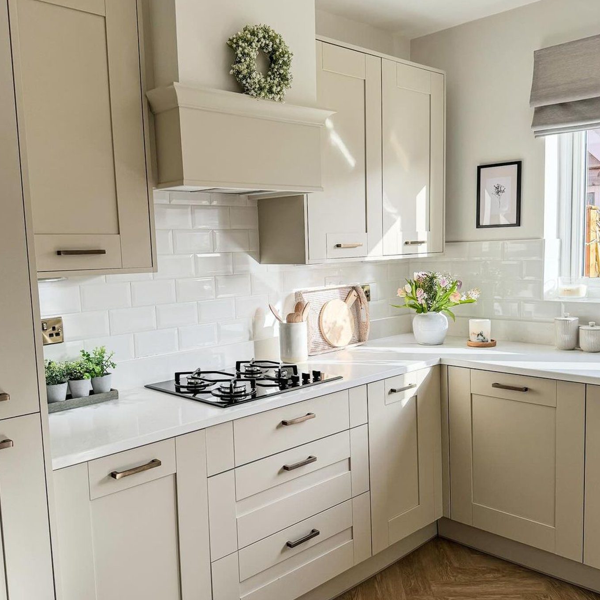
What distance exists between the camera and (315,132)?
7.88 feet

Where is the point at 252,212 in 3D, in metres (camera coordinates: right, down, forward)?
(-0.22, -0.40, 2.78)

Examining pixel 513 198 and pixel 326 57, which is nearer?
pixel 326 57

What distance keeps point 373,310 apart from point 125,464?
191cm

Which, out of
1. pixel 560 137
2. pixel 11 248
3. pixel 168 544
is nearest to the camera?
pixel 11 248

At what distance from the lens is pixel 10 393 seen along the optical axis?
1474 mm

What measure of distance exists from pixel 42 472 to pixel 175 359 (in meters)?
1.01

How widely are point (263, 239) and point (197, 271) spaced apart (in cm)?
38

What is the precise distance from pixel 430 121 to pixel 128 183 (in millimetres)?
1787

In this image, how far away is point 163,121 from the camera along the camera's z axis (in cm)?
205

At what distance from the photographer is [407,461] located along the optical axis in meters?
2.75

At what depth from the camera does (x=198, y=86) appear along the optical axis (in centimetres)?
199

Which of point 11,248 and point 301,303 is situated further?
point 301,303

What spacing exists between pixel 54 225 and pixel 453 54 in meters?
2.44

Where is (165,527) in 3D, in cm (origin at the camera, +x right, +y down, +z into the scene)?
(-41, 69, 187)

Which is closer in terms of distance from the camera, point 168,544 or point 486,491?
point 168,544

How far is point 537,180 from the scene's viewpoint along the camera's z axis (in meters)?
3.09

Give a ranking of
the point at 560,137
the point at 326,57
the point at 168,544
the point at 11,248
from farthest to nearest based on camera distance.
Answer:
the point at 560,137 → the point at 326,57 → the point at 168,544 → the point at 11,248

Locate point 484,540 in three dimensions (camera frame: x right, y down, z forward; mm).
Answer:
(861, 1120, 2894)

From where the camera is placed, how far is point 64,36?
1.85 metres

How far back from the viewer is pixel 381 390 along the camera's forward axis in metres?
2.60

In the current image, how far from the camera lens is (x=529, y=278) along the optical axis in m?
3.16

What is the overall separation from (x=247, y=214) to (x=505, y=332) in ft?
5.04
